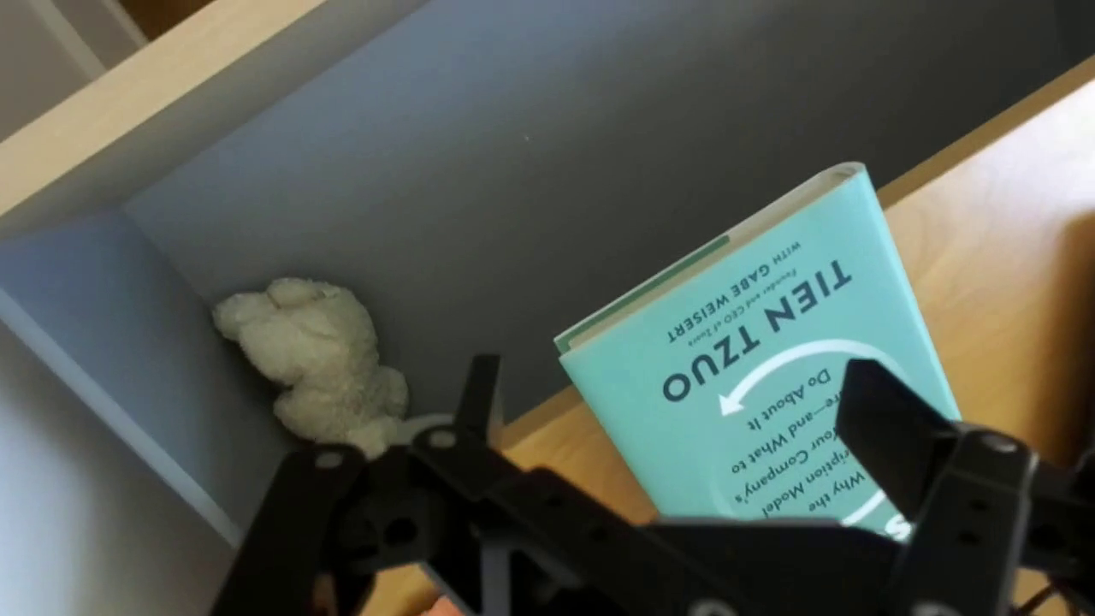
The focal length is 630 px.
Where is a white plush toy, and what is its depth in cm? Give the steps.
Location: (316, 351)
Edges: (284, 388), (374, 327)
Span in the image = √((374 - 284)² + (388 - 327)²) = 109 px
True span ≈ 8.0 cm
Distance = focal length × true span / span in the image = 630 × 8.0 / 109 = 46.2 cm
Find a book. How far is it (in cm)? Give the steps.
Location: (632, 368)
Edges: (645, 490), (922, 318)
Span in the image = √((922 - 645)² + (490 - 318)²) = 326 px
True span ≈ 15.8 cm
Distance = focal length × true span / span in the image = 630 × 15.8 / 326 = 30.5 cm
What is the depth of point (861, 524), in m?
0.337
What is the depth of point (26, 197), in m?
0.288
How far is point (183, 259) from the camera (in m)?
0.490
